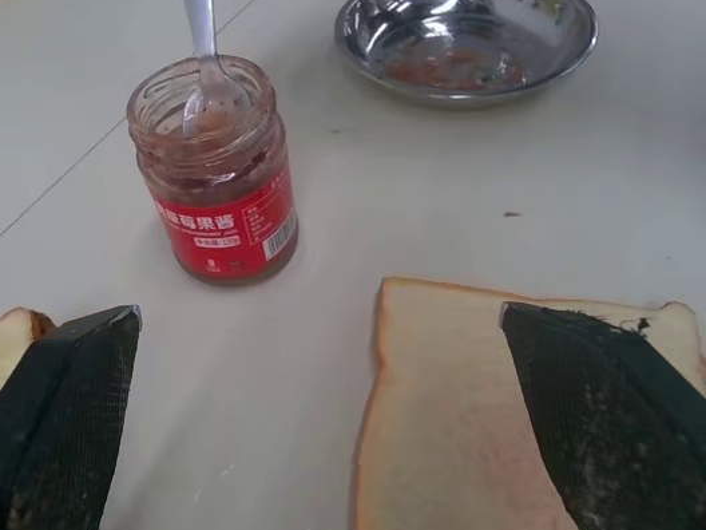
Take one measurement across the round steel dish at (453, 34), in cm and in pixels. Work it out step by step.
True size ≈ 13.9 cm
Endpoints: (334, 34), (597, 34)
Apparent size = 597 − 334 = 263 px
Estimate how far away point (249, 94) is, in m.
0.19
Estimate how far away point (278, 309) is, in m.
0.23
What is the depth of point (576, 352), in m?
0.08
